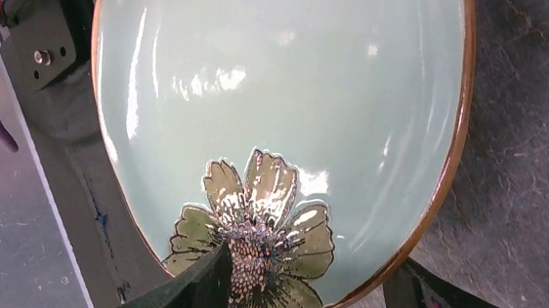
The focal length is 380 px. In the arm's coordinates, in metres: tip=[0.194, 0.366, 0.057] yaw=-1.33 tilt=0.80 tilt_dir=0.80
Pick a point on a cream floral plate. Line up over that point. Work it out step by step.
Cream floral plate: pixel (283, 107)
Where the gripper would land: (305, 256)
Gap right in the image ≈ -0.016 m
Gap up in the image ≈ 0.056 m
Image right, in the arm's axes = (cos(yaw), sin(yaw)) = (cos(-1.33), sin(-1.33)) = (0.238, -0.971)
Image up, in the arm's axes = (-sin(yaw), cos(yaw)) = (0.971, 0.238)
Move = gap right × image right + gap up × image up = -0.016 × (0.238, -0.971) + 0.056 × (0.971, 0.238) = (0.051, 0.029) m
Goal = tip + move = (0.194, 0.366) + (0.051, 0.029) = (0.245, 0.395) m
Length of the move = √(0.051² + 0.029²) = 0.059 m
Lined up before moving (within 0.02 m)? 0.059 ≥ 0.02, so no
